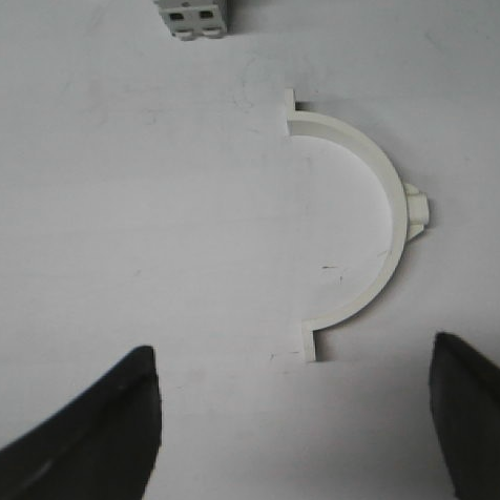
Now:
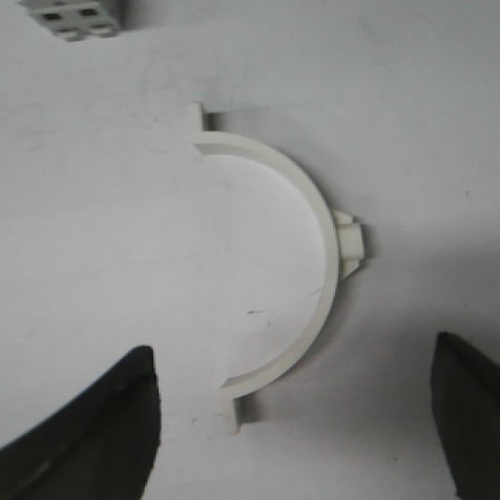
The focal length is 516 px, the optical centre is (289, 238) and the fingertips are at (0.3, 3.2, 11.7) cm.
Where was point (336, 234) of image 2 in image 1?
[406, 200]
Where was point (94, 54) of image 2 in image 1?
[203, 51]
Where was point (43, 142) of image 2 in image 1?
[156, 118]
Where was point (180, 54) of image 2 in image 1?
[275, 54]
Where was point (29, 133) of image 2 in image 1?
[146, 110]
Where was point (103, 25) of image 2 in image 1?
[213, 28]
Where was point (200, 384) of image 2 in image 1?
[279, 325]
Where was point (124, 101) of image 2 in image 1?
[226, 89]
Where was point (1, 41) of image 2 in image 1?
[129, 36]
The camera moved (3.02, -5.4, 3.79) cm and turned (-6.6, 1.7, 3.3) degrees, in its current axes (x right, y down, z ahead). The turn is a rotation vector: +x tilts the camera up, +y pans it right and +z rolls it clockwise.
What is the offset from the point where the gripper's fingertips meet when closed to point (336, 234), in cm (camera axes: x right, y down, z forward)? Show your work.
Match in image 1: (406, 200)
Lens distortion: small
Without the rotation = (406, 200) rotated by (6.6, -1.7, -3.3) degrees = (388, 134)
Shift in y = 134 - 234 = -100 px
Pixels from centre = 134 - 238 = -104 px
Depth = (focal length * move down - pixels from centre * move ahead) / shift = (516 * (-5.4) - (-104) * 3.79) / (-100) = (-2786.4 - (-394.16)) / (-100) = -2392.24 / (-100) = 23.9 cm
Right of the camera = (x - centre x) * depth / focal length = (336 - 289) * 23.9 / 516 = 2.2 cm
Down from the camera = (y - centre y) * depth / focal length = (234 - 238) * 23.9 / 516 = -0.2 cm
From the fingertips = (right, down, depth) - fingertips = (2.2, -0.2, 23.9) - (0.3, 3.2, 11.7) = (1.9, -3.4, 12.2) cm
If I closed now, would that point be between the fingertips? no
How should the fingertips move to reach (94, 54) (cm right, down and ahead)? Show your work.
Match in image 1: (203, 51)
Lens distortion: small
Without the rotation = (203, 51) rotated by (6.6, -1.7, -3.3) degrees = (169, -15)
Shift in x = 169 - 94 = 75 px
Pixels from centre = 169 - 289 = -120 px
Depth = (focal length * move right - pixels from centre * move ahead) / shift = (516 * 3.02 - (-120) * 3.79) / 75 = (1558.32 - (-454.8)) / 75 = 2013.12 / 75 = 26.8 cm
Right of the camera = (x - centre x) * depth / focal length = (94 - 289) * 26.8 / 516 = -10.1 cm
Down from the camera = (y - centre y) * depth / focal length = (54 - 238) * 26.8 / 516 = -9.6 cm
From the fingertips = (right, down, depth) - fingertips = (-10.1, -9.6, 26.8) - (0.3, 3.2, 11.7) = (-10.4, -12.8, 15.1) cm
If I closed now, would that point be between the fingertips? no
